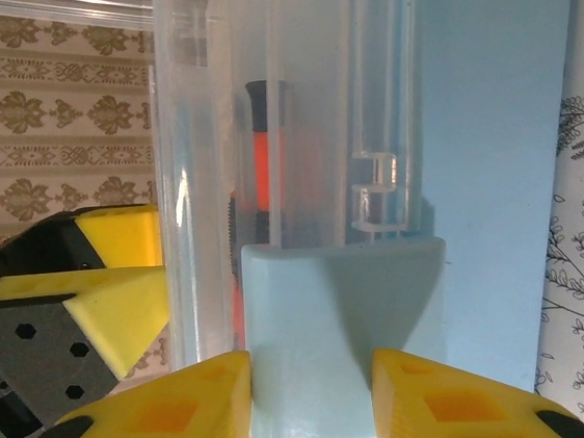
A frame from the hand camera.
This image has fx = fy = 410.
Please compare the blue latch at (330,319) and the point at (18,292) and say which is nearer to the camera.
the blue latch at (330,319)
Please compare the point at (282,131) and the point at (19,156) and say which is nearer to the camera.
the point at (282,131)
Please compare the point at (277,358) and the point at (573,117) and say which is nearer to the camera.
the point at (277,358)
Please compare the point at (399,51) and the point at (35,428) and say which is nearer to the camera.
the point at (399,51)
Checking: how far is the blue latch at (330,319) from the point at (399,51)?
7.0 cm
Estimate the real-world distance between the point at (35,428) and the point at (18,292).
5.7 cm
For the log: distance between the point at (282,131) and the point at (573,117)?
10.9 cm
